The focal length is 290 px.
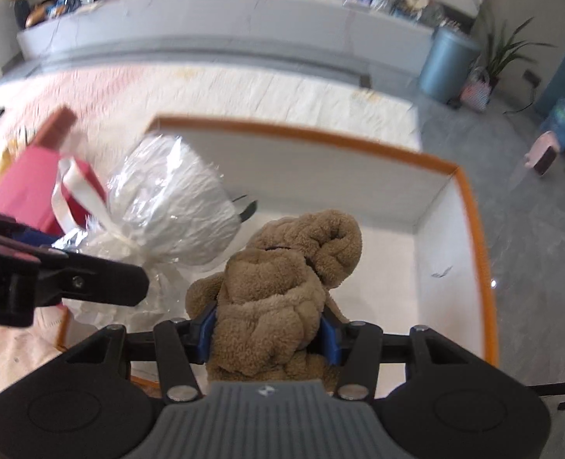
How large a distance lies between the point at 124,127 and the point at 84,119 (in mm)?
107

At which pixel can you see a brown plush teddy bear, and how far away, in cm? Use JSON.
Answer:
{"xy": [289, 285], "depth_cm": 11.5}

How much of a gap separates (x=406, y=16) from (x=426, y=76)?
368 mm

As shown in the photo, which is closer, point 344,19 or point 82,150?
point 82,150

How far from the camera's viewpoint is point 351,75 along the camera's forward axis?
126.7 cm

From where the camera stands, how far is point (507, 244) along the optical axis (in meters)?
0.859

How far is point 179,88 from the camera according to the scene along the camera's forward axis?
454 millimetres

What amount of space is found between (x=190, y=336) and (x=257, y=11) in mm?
1665

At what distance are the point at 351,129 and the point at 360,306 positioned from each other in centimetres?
27.0

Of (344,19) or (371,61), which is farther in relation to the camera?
(371,61)

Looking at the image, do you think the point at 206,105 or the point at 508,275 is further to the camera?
the point at 508,275

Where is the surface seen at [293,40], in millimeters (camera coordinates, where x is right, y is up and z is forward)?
(70, 1039, 1360)

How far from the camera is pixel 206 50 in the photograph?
52.09 inches

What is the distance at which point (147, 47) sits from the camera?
1.357 meters

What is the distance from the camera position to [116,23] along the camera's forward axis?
1.310m

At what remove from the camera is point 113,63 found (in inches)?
50.43

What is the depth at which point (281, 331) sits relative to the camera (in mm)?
102

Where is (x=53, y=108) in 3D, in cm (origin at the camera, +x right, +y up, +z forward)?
(-46.8, 25.7, 42.7)
